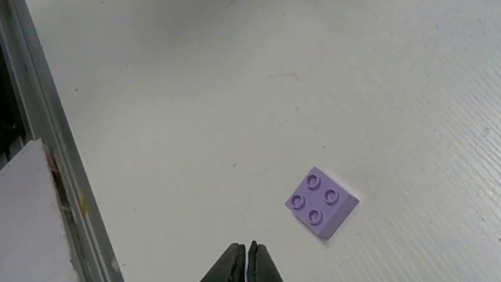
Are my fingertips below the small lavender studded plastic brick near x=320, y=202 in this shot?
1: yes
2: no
1
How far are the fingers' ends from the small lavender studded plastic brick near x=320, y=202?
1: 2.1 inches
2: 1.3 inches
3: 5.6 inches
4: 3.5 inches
3
